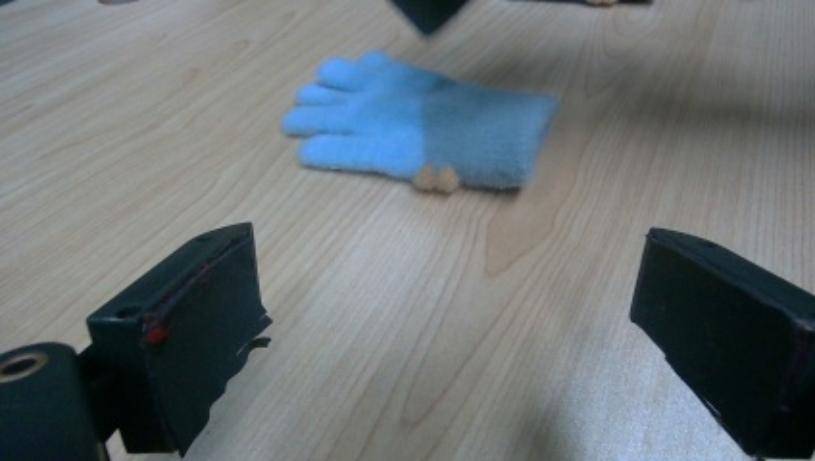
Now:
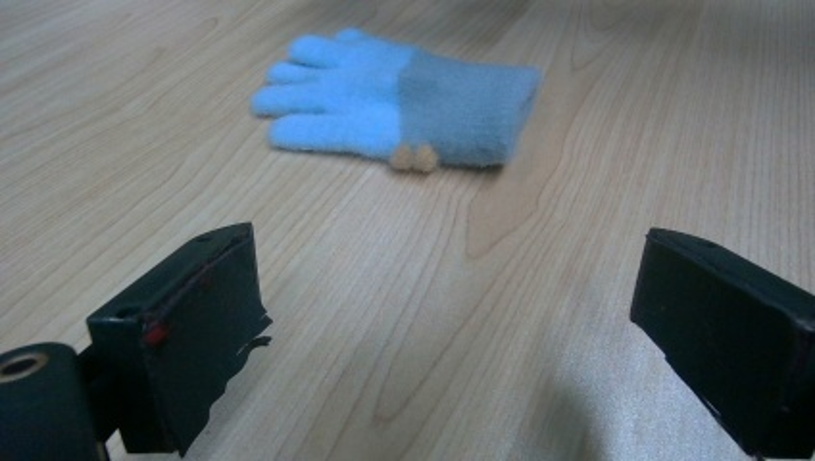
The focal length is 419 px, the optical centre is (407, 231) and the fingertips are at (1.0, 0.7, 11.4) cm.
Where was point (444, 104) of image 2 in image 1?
[466, 129]
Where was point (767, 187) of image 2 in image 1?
[773, 213]
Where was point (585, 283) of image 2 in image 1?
[598, 301]
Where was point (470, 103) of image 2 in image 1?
[490, 129]
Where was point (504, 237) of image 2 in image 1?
[521, 255]
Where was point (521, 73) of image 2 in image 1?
[539, 101]
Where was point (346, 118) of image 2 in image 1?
[373, 139]
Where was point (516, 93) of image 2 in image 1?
[534, 120]
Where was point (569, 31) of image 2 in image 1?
[583, 59]
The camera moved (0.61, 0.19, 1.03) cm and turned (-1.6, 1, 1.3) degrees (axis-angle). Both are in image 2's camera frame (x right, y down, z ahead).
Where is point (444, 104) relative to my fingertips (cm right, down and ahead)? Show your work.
Same point in image 1: (466, 129)
Lens distortion: small
Corrected for the turn = (466, 129) rotated by (1.6, -1, -1.3) degrees = (456, 116)
Parallax in x = 456 − 444 = 12 px
Pixels from centre = 456 − 407 = 49 px
Depth = (focal length × move right − pixels from centre × move ahead) ÷ parallax = (419 × 0.61 − 49 × 1.03) ÷ 12 = (255.59 − 50.47) ÷ 12 = 205.12 ÷ 12 = 17.1 cm
Right of the camera = (x − centre x) × depth ÷ focal length = (444 − 407) × 17.1 ÷ 419 = 1.5 cm
Down from the camera = (y − centre y) × depth ÷ focal length = (104 − 231) × 17.1 ÷ 419 = -5.2 cm
From the fingertips = (right, down, depth) − fingertips = (1.5, -5.2, 17.1) − (1.0, 0.7, 11.4) = (0.5, -5.9, 5.7) cm
Would the fingertips close on that exact spot? no
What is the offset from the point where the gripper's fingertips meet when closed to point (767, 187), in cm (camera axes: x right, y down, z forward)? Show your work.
Same point in image 1: (773, 213)
Lens distortion: small
Corrected for the turn = (773, 213) rotated by (1.6, -1, -1.3) degrees = (760, 194)
Parallax in x = 760 − 767 = -7 px, too small to triangulate
Depth by eye ≈ 15.2 cm
Right of the camera = (x − centre x) × depth ÷ focal length = (767 − 407) × 15.2 ÷ 419 = 13.1 cm
Down from the camera = (y − centre y) × depth ÷ focal length = (187 − 231) × 15.2 ÷ 419 = -1.6 cm
From the fingertips = (right, down, depth) − fingertips = (13.1, -1.6, 15.2) − (1.0, 0.7, 11.4) = (12.1, -2.3, 3.8) cm
Would the fingertips close on that exact spot? no
